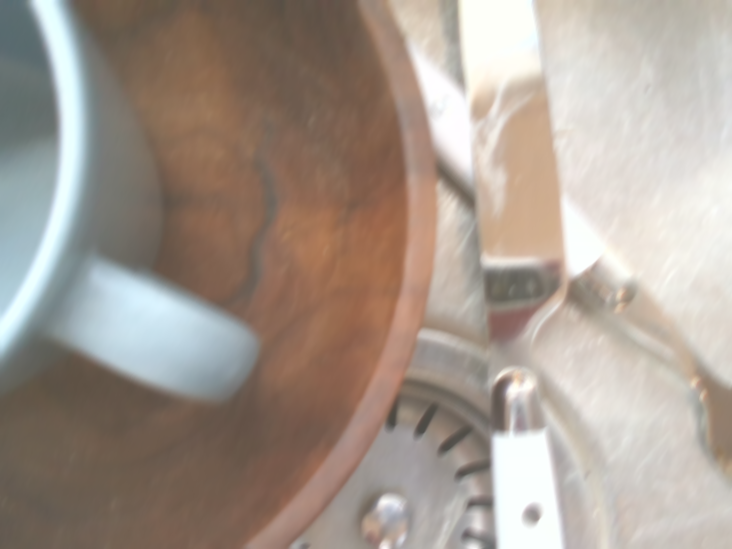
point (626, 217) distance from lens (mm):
192
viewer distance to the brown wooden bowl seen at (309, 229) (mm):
172
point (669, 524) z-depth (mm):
193
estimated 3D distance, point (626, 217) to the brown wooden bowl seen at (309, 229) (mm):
88
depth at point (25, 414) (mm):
171
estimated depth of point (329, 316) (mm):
164
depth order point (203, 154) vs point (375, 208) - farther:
point (203, 154)
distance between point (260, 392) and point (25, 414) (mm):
58
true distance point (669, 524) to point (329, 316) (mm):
113
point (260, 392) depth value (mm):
170
